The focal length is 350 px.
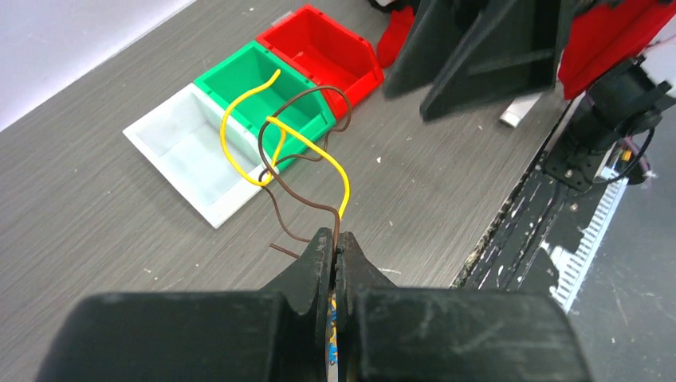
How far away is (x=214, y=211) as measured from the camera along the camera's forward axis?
45.9 cm

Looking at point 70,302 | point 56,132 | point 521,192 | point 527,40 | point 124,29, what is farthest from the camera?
point 124,29

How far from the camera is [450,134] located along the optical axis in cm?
56.7

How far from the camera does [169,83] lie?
1.979ft

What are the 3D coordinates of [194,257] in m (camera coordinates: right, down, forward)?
(-0.198, 0.089, 0.477)

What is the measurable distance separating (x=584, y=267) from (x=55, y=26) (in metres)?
0.89

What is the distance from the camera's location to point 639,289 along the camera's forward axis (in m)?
0.47

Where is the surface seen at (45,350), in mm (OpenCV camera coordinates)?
(-364, 196, 425)

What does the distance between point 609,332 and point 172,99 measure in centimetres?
67.1

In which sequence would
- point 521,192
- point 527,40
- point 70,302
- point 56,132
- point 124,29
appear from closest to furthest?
point 527,40 → point 70,302 → point 521,192 → point 56,132 → point 124,29

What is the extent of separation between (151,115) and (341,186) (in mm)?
288

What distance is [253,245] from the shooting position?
0.48 metres

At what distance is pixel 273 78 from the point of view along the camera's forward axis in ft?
1.79

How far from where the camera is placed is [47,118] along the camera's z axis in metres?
0.57

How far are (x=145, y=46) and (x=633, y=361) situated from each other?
0.90 meters

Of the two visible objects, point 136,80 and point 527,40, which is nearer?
point 527,40

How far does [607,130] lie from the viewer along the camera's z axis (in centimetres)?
49.5

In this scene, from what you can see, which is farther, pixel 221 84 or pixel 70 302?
pixel 221 84

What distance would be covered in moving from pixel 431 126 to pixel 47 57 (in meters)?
0.65

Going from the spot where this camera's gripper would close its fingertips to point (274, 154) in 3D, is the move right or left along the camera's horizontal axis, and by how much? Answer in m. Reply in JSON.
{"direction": "left", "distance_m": 0.087}

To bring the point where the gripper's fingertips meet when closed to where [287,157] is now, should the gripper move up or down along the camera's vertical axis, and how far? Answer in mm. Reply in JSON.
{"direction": "up", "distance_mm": 69}

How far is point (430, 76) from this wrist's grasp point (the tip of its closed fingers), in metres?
0.16

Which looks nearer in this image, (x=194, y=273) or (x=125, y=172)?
(x=194, y=273)

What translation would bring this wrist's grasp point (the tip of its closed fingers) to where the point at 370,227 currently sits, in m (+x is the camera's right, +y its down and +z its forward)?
(0.050, 0.031, 0.350)

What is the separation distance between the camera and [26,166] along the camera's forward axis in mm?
532

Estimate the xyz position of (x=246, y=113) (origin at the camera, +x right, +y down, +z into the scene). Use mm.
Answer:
(-152, -134, 574)

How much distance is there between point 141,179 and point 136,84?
194 mm
